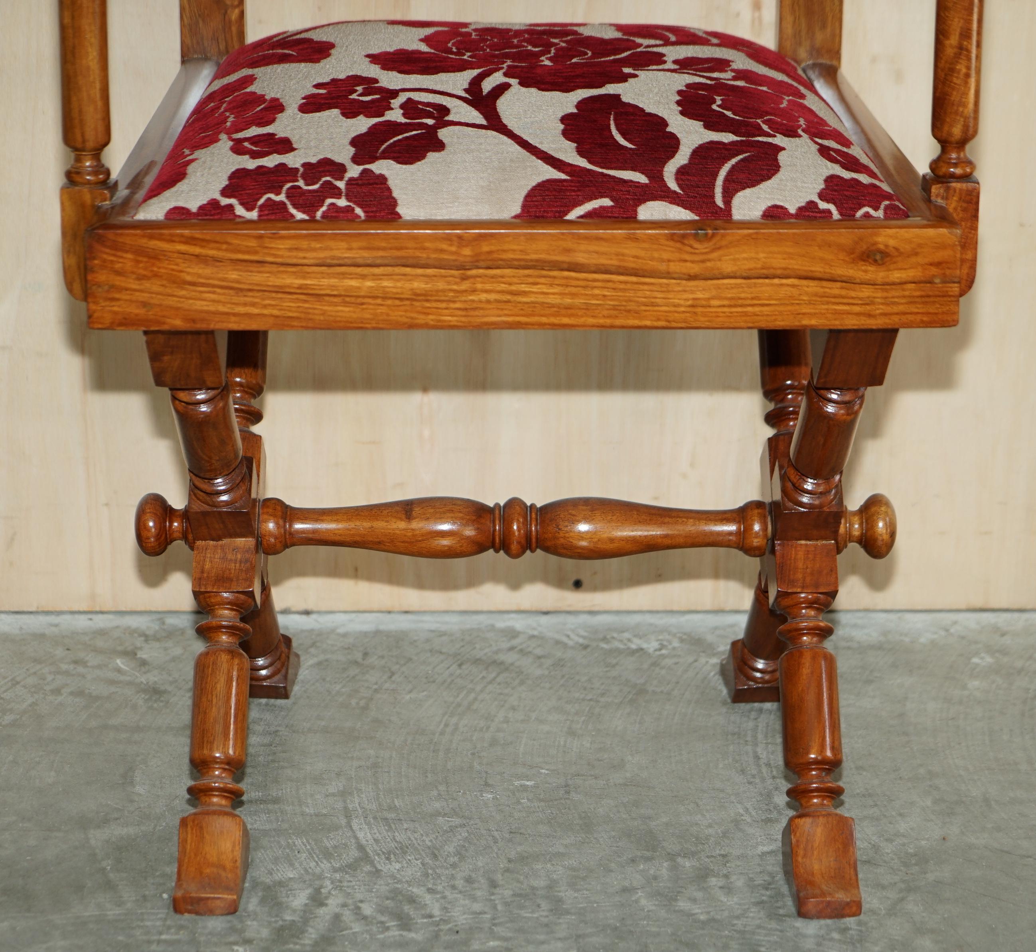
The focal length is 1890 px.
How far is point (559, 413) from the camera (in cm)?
161.2
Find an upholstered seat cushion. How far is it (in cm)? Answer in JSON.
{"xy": [515, 129], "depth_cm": 112.5}
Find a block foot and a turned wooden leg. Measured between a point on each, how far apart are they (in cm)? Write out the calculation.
Block foot: pixel (823, 865), depth ≈ 123.8 cm
Turned wooden leg: pixel (805, 607), depth ≈ 128.6 cm
Gap across the image ≈ 16.5 cm
Depth gap = 128.6 - 123.8 = 4.8 cm
Straight-line distance = sqrt(gap across the image^2 + depth gap^2) = sqrt(16.5^2 + 4.8^2) = 17.2 cm
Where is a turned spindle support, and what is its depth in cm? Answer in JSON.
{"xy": [512, 526], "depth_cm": 130.1}
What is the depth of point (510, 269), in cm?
107.2
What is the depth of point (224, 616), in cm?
128.0
